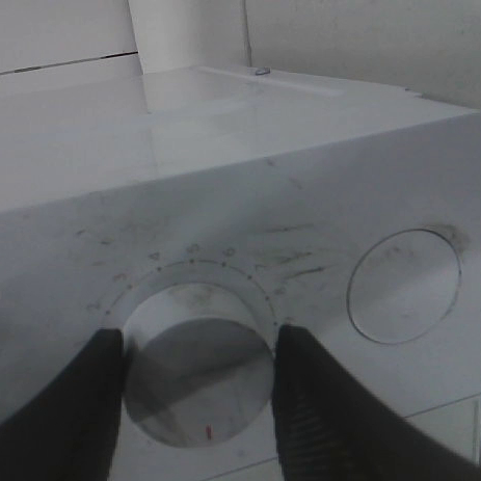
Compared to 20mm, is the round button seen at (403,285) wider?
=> yes
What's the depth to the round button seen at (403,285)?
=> Somewhere near 150mm.
